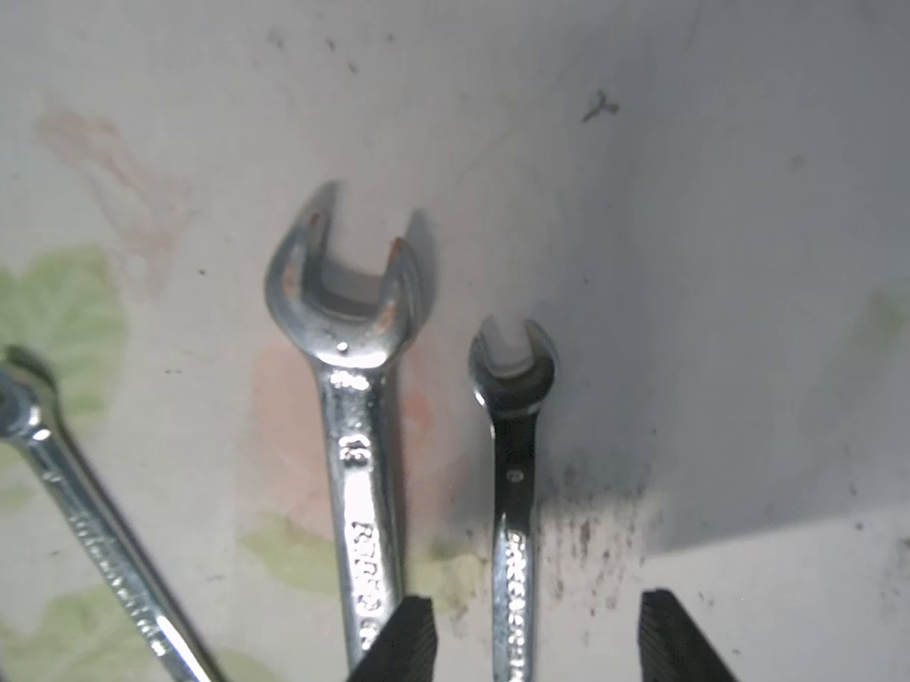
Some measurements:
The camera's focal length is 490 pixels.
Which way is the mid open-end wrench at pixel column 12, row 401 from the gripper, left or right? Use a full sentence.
Compared with the jaws, the mid open-end wrench at pixel column 12, row 401 is off to the left.

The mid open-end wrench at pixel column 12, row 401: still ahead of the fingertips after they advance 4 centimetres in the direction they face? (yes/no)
no

